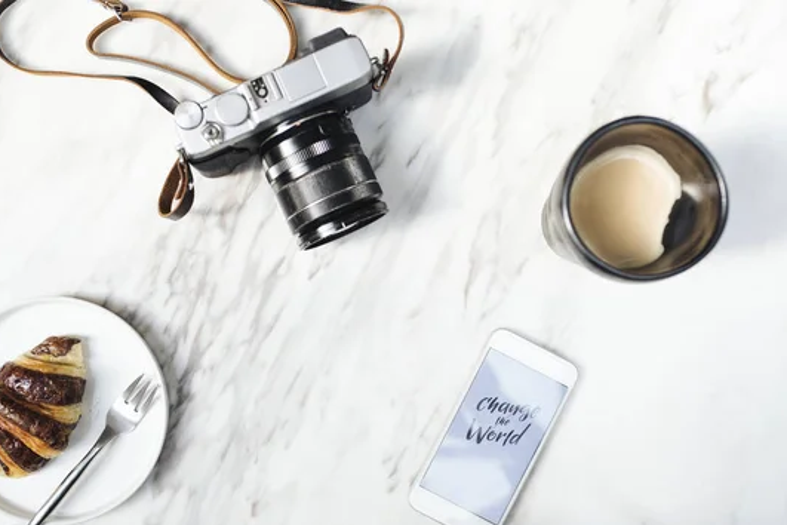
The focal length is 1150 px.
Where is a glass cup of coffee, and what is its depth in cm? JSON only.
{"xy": [638, 202], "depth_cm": 72.7}
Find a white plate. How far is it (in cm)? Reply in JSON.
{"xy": [103, 390], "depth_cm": 77.4}
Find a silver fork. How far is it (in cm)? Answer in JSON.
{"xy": [111, 432], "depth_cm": 76.4}
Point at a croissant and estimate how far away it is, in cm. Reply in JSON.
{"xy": [31, 408], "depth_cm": 75.0}
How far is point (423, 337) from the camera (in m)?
0.78
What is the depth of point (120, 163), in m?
0.79
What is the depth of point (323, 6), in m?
0.78
